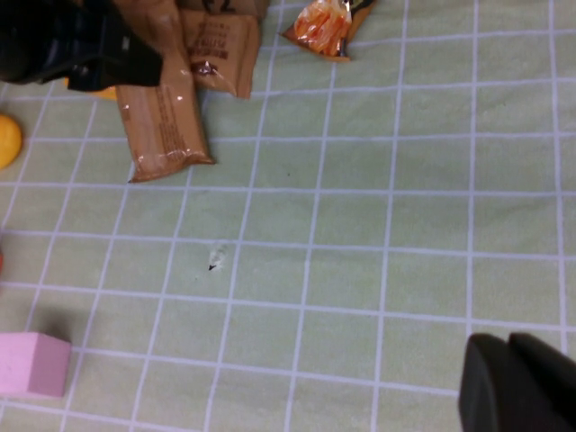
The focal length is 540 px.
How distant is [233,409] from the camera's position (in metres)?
0.32

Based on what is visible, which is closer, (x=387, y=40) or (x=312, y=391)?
(x=312, y=391)

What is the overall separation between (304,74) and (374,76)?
0.05 m

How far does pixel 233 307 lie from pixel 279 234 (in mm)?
56

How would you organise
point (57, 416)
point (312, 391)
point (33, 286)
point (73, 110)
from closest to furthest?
point (312, 391)
point (57, 416)
point (33, 286)
point (73, 110)

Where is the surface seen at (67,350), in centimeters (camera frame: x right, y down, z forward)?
(-14.2, 8.0, 35.9)

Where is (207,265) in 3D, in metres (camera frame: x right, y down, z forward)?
(-0.052, 0.025, 0.361)

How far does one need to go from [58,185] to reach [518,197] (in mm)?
325

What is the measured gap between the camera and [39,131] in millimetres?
445

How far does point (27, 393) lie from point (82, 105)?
0.23m

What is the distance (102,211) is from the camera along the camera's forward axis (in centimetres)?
39.9

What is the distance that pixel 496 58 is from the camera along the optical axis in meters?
0.37

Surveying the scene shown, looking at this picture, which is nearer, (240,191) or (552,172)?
(552,172)

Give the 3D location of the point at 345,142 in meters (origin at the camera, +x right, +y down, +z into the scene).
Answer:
(0.040, -0.059, 0.371)

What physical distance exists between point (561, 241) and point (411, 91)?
13.8cm

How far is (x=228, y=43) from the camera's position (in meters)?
0.41

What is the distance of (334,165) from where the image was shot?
36.6 cm

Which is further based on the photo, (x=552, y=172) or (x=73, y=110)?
(x=73, y=110)

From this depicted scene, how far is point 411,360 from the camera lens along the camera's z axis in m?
0.31

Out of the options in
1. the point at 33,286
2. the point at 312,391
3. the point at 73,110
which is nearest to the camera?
the point at 312,391

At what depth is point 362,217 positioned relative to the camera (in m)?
0.35

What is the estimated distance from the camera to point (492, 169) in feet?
1.11

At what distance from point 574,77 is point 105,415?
362mm
